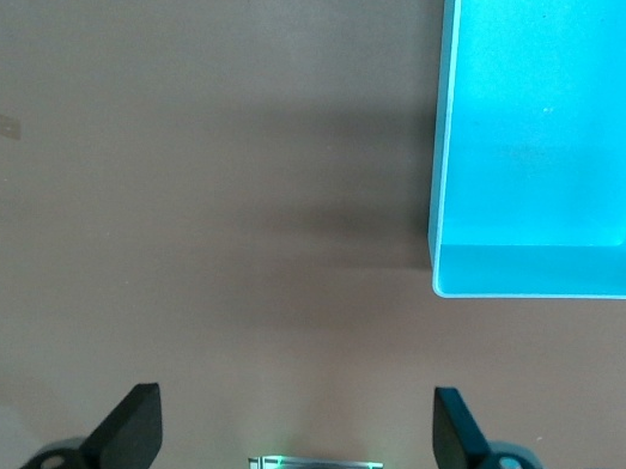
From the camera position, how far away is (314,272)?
0.544 meters

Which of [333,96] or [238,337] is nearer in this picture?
[333,96]

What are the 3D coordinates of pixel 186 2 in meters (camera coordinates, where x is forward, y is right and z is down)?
(0.443, -0.121, -0.221)

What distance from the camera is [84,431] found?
2.219 ft

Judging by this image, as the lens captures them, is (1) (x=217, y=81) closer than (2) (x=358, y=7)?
No

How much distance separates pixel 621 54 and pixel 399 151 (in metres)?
0.230

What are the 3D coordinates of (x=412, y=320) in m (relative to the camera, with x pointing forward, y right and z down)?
(0.559, 0.121, 0.104)

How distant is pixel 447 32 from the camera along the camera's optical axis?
387 millimetres

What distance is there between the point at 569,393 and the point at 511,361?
0.309 ft

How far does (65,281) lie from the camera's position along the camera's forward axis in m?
0.578

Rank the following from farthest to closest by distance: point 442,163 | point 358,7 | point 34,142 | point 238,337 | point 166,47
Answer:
point 238,337 > point 34,142 > point 166,47 > point 358,7 > point 442,163

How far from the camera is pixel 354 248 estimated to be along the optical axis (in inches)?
20.79

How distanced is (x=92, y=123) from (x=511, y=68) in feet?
1.421

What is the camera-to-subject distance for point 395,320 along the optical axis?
0.561 metres

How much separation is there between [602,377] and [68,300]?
0.680m

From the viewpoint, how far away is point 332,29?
44.1 centimetres

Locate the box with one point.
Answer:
[443, 121]

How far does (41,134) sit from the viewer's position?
1.660 ft
